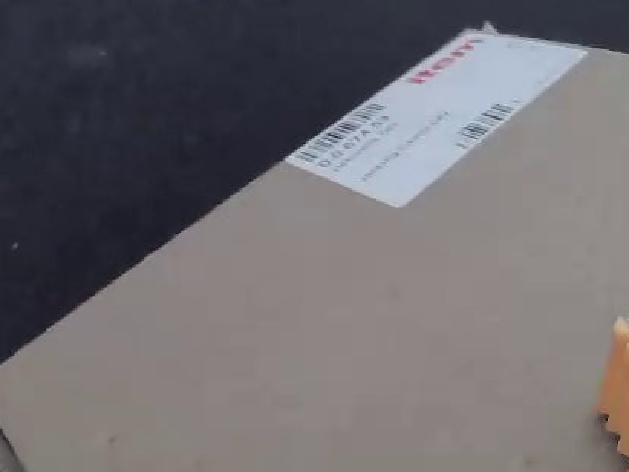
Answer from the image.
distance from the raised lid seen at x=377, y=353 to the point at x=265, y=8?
20.9 centimeters
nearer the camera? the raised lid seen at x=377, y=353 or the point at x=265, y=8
The raised lid seen at x=377, y=353
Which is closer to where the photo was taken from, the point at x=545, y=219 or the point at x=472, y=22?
The point at x=545, y=219
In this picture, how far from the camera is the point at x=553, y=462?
13.6 centimeters
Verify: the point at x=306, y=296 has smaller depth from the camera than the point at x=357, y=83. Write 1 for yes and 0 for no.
1
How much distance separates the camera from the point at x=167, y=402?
16.7 centimeters
